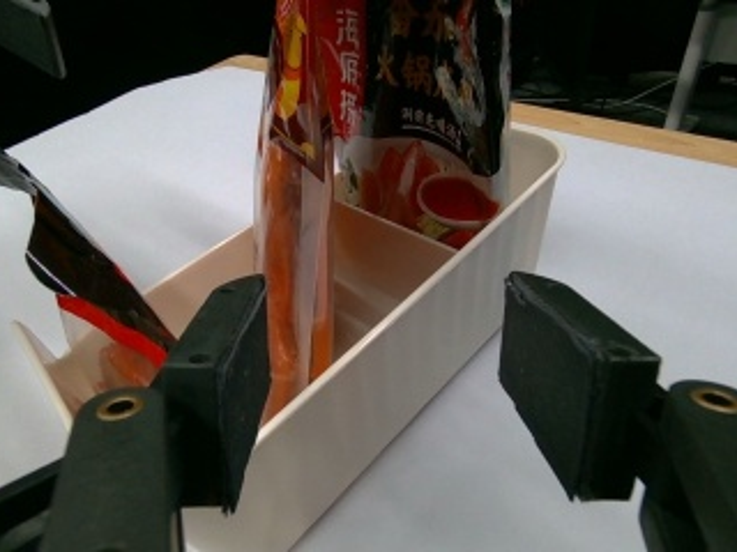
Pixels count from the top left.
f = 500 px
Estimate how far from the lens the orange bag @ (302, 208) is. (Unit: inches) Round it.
5 inches
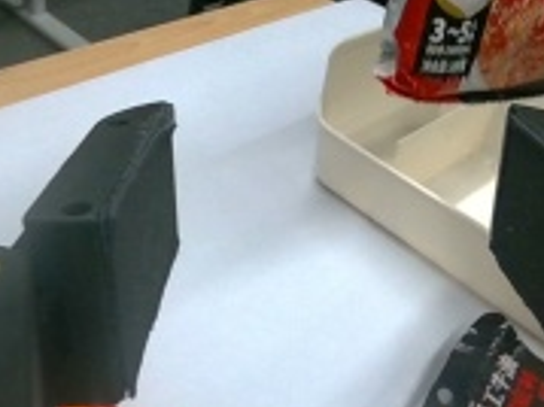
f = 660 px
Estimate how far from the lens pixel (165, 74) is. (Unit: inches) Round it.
21 inches
